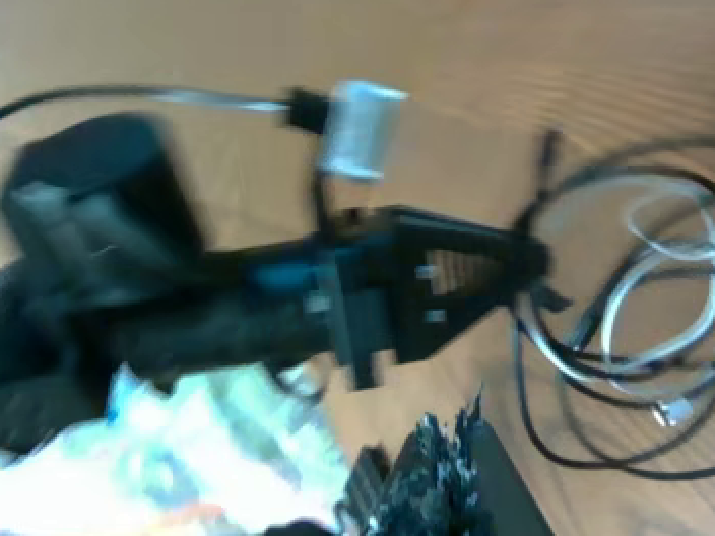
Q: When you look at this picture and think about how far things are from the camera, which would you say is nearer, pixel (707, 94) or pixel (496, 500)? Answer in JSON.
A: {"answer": "pixel (496, 500)"}
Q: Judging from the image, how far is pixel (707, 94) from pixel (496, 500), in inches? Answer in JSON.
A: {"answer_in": 18.9}
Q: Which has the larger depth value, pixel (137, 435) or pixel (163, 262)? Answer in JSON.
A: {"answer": "pixel (137, 435)"}
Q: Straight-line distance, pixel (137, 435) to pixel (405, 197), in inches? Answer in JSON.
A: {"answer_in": 22.6}
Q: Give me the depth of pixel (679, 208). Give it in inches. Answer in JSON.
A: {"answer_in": 17.8}
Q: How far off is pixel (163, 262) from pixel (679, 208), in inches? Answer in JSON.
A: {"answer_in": 14.1}
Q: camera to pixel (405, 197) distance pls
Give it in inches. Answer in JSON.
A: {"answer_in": 35.5}
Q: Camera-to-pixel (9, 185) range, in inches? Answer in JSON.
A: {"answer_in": 10.5}
